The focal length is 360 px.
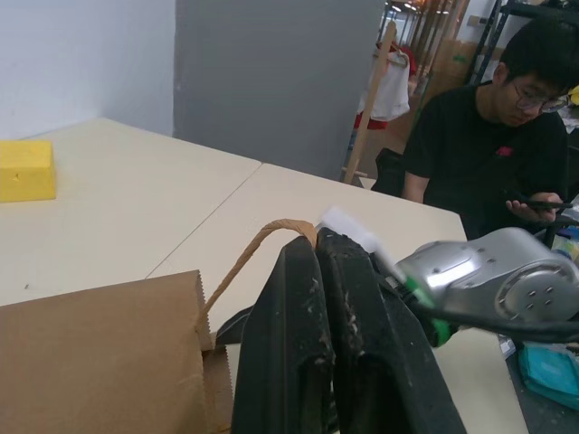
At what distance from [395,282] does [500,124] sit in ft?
2.855

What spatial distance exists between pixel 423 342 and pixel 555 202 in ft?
3.674

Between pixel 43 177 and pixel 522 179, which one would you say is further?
pixel 522 179

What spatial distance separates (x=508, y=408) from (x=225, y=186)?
49.1 cm

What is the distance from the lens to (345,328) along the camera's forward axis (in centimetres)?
6.0

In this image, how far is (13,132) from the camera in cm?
64.2

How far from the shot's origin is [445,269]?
0.241m

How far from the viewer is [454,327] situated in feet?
0.820

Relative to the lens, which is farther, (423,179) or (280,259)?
(423,179)

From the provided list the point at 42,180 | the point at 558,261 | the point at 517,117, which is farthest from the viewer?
the point at 517,117

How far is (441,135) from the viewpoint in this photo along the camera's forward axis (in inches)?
37.93

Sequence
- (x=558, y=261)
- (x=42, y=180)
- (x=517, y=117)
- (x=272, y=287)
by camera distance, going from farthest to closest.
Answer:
1. (x=517, y=117)
2. (x=42, y=180)
3. (x=558, y=261)
4. (x=272, y=287)

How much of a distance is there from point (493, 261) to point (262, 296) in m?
0.217

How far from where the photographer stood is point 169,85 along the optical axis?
41.51 inches

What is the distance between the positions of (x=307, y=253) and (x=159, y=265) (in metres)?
0.379

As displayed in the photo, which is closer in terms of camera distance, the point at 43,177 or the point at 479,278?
the point at 479,278

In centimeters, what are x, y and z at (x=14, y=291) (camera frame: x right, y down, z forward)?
(-27.2, 7.3, 34.6)

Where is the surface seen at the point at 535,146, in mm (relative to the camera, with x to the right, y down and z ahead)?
(647, -190, 928)

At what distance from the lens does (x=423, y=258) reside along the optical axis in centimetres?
25.6

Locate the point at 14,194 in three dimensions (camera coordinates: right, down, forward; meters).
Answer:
(-0.367, -0.031, 0.470)

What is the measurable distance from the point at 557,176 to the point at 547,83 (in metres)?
0.259

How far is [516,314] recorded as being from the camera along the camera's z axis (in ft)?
0.747

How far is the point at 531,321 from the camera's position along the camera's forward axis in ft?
0.750
